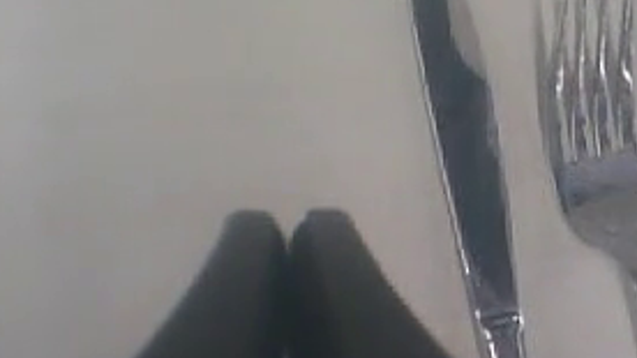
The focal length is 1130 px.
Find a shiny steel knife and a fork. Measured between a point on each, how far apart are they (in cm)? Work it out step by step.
Shiny steel knife: at (462, 112), depth ≈ 28.8 cm
Fork: at (585, 75), depth ≈ 29.6 cm
Offset across the image ≈ 3.4 cm
Depth offset = 29.6 - 28.8 = 0.8 cm
Straight-line distance = √(offset across the image² + depth offset²) = √(3.4² + 0.8²) = 3.5 cm
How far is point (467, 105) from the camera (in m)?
0.29
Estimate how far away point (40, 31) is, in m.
0.27
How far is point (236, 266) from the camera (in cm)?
10.0
